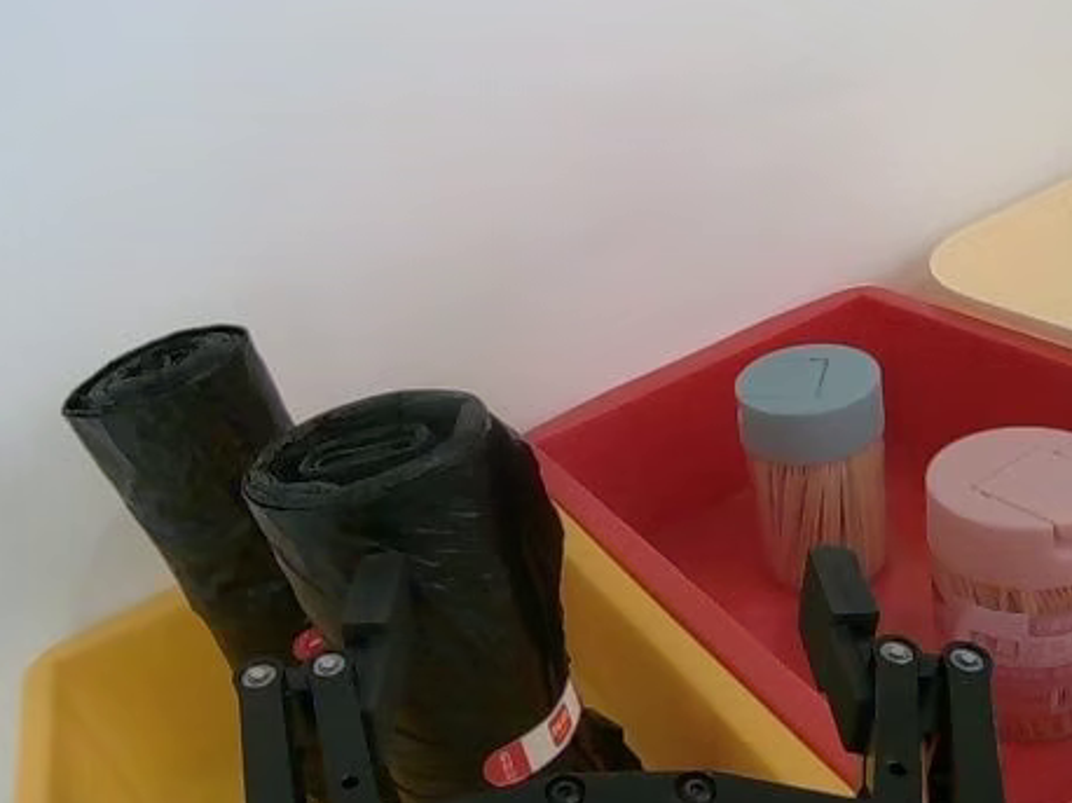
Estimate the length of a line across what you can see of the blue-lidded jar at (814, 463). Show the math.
True size ≈ 4.4 cm
Endpoints: (751, 468), (884, 458)
Size in the image = √((884 - 751)² + (468 - 458)²) = 133 px
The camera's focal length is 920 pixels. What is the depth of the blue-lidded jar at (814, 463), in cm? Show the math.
Depth = focal length · true size / size in the image = 920 · 4.4 / 133 = 30.4 cm
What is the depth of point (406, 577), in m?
0.158
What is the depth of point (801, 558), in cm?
32.7
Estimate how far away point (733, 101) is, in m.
0.353
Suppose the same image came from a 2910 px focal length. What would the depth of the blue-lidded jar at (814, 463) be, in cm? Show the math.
Depth = focal length · true size / size in the image = 2910 · 4.4 / 133 = 96.3 cm
